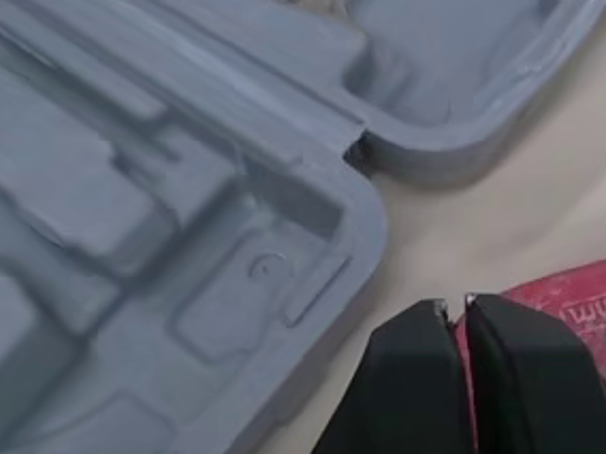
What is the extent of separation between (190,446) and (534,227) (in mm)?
84

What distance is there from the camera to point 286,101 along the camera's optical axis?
0.172 metres

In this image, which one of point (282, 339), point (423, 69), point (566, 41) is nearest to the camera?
point (282, 339)

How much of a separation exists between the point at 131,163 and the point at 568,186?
0.308ft

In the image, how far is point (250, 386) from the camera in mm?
142

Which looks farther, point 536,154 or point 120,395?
point 536,154

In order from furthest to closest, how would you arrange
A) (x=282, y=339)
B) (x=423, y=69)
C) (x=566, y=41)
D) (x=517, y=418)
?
(x=423, y=69)
(x=566, y=41)
(x=282, y=339)
(x=517, y=418)

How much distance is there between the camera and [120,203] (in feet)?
0.558

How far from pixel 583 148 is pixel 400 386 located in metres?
0.126

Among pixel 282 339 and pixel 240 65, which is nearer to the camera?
pixel 282 339

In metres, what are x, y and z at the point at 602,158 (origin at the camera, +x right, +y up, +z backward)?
(0.066, 0.015, -0.180)

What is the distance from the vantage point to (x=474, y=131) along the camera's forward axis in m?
0.164

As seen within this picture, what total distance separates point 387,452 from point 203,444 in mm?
78

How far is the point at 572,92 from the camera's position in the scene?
190 millimetres

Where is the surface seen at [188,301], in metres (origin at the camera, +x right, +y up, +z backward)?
(-0.022, -0.015, -0.169)

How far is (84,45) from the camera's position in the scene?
7.33 inches

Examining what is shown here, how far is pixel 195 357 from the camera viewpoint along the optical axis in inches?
6.44

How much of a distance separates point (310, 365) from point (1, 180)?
78 mm

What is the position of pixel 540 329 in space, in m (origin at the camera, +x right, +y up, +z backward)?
(0.024, -0.010, -0.081)

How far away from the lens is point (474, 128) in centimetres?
16.4

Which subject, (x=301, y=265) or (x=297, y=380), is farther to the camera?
(x=301, y=265)

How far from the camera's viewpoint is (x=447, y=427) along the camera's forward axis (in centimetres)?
6.8

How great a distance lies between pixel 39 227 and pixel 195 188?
0.032 m
